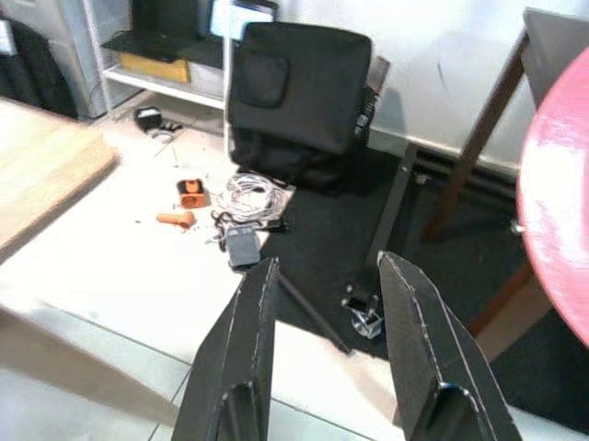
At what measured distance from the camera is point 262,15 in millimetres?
1236

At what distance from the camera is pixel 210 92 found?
4.310 feet

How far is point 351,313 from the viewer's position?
3.215 feet

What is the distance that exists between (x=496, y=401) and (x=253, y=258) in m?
1.000

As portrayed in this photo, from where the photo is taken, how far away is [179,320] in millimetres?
939

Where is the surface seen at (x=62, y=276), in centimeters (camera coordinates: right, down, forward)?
(-62.5, 14.8, 99.1)

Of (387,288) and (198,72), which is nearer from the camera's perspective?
(387,288)

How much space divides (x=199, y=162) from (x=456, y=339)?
138.1 centimetres

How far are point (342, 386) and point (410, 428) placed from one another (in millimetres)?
865

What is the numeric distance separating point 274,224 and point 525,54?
2.510 feet

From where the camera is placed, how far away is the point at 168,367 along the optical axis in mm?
857

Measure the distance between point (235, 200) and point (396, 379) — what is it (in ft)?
3.854

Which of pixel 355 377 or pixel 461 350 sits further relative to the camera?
pixel 355 377

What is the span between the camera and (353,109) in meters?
1.063

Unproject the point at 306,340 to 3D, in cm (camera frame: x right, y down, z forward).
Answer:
(2.6, 30.1, 94.0)

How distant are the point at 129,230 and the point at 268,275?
44.95 inches

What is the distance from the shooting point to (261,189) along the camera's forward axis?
1.294 m

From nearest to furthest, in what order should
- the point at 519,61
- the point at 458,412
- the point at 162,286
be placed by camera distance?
the point at 458,412
the point at 519,61
the point at 162,286

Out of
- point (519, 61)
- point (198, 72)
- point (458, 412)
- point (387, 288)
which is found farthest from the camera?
point (198, 72)

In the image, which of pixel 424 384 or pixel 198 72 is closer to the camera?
pixel 424 384

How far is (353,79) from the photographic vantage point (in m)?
1.043

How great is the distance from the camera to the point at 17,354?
0.355m

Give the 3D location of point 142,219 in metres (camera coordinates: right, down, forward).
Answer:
(-0.478, -0.005, 1.156)
